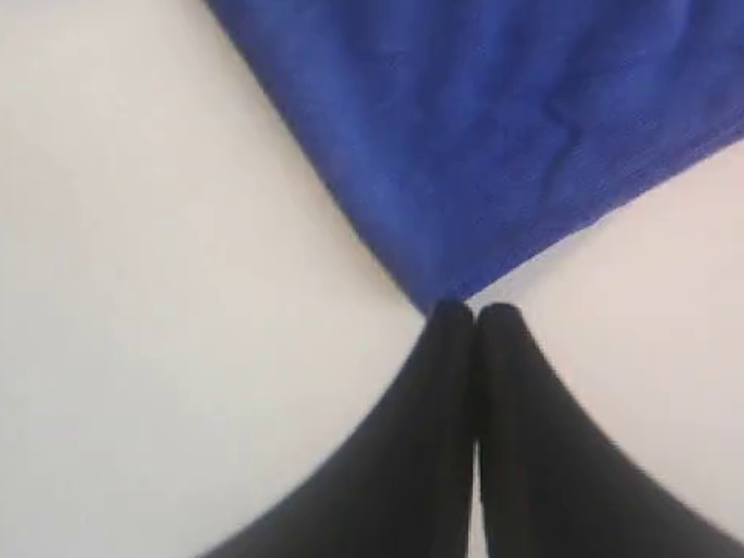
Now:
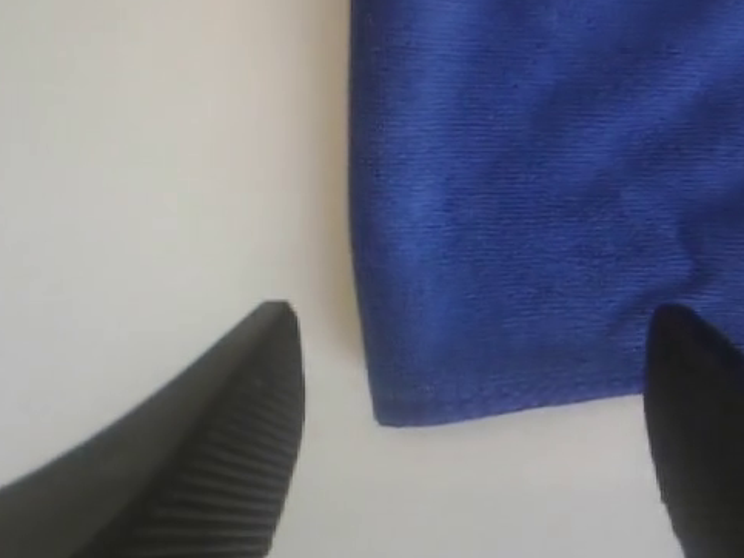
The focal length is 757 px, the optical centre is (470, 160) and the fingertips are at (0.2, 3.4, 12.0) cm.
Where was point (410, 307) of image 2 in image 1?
[409, 250]
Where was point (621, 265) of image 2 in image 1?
[524, 155]
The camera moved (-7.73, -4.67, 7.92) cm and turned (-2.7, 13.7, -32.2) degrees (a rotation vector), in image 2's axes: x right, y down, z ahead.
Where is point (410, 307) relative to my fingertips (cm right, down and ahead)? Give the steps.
Match in image 1: (409, 250)
Lens distortion: small
Corrected for the turn = (409, 250) rotated by (2.7, -13.7, 32.2) degrees = (198, 119)
Parallax in x = 198 - 410 = -212 px
Pixels from centre = 198 - 470 = -272 px
Depth = (focal length · move right - pixels from centre · move ahead) / parallax = (757 · (-7.73) - (-272) · 7.92) / (-212) = (-5851.61 - (-2154.24)) / (-212) = -3697.37 / (-212) = 17.4 cm
Right of the camera = (x - centre x) · depth / focal length = (410 - 470) · 17.4 / 757 = -1.4 cm
Down from the camera = (y - centre y) · depth / focal length = (307 - 160) · 17.4 / 757 = 3.4 cm
Offset = (right, down, depth) - fingertips = (-1.4, 3.4, 17.4) - (0.2, 3.4, 12.0) = (-1.6, 0.0, 5.4) cm
Between the fingers? no
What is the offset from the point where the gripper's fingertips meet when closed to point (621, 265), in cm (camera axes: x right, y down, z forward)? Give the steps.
Match in image 1: (524, 155)
Lens distortion: small
Corrected for the turn = (524, 155) rotated by (2.7, -13.7, 32.2) degrees = (355, 100)
Parallax in x = 355 - 621 = -266 px
Pixels from centre = 355 - 470 = -115 px
Depth = (focal length · move right - pixels from centre · move ahead) / parallax = (757 · (-7.73) - (-115) · 7.92) / (-266) = (-5851.61 - (-910.8)) / (-266) = -4940.81 / (-266) = 18.6 cm
Right of the camera = (x - centre x) · depth / focal length = (621 - 470) · 18.6 / 757 = 3.7 cm
Down from the camera = (y - centre y) · depth / focal length = (265 - 160) · 18.6 / 757 = 2.6 cm
Offset = (right, down, depth) - fingertips = (3.7, 2.6, 18.6) - (0.2, 3.4, 12.0) = (3.5, -0.8, 6.6) cm
Between the fingers? no
